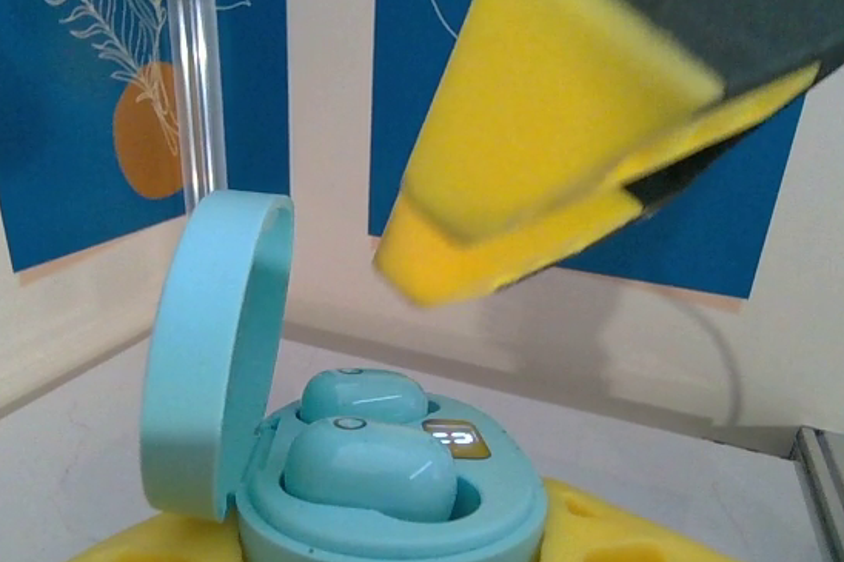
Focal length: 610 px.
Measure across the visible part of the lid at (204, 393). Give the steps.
Actual span ≈ 3.6 cm
Opposite edges: (181, 513), (243, 193)
Apparent span = √((243 - 181)² + (513 - 193)²) = 326 px
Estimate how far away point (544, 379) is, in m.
0.714
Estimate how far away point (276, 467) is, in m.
0.076
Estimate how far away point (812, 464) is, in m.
0.558
